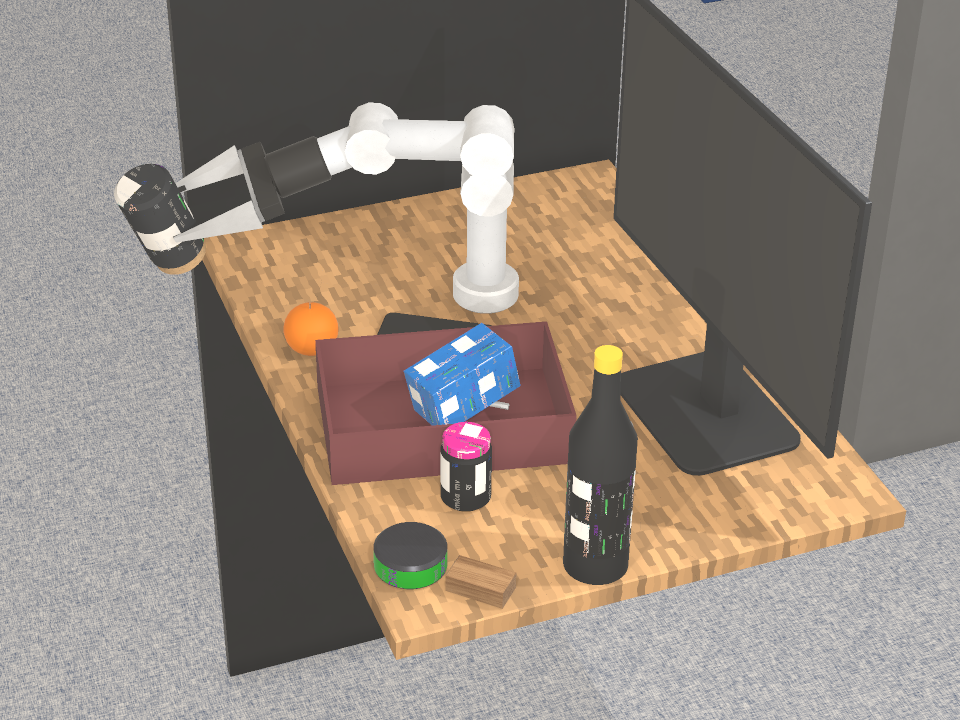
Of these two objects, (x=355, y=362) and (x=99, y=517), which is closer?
(x=355, y=362)

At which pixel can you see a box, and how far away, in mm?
(462, 377), 2421 mm

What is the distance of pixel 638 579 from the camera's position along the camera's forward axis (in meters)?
2.262

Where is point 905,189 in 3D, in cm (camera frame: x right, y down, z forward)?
(74.8, -30.0, 345.6)

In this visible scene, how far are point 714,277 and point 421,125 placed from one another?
18.35 inches

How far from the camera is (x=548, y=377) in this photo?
2538 mm

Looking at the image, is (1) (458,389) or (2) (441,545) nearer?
(2) (441,545)

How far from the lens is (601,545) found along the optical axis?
221.6 centimetres

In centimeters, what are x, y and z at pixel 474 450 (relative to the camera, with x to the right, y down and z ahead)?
(-0.6, 10.6, 229.5)

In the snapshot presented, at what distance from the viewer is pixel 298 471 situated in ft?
10.339

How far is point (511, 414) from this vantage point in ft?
8.206

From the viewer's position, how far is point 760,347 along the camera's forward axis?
7.609 feet

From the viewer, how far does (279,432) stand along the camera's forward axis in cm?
309.2

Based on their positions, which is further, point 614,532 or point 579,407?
point 579,407

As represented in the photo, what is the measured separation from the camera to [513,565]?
7.470ft

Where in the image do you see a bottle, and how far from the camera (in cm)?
(600, 479), 215.9 cm

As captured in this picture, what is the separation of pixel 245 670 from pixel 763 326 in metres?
1.409

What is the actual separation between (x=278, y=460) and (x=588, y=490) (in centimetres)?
104.8

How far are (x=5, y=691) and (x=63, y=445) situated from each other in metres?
0.662
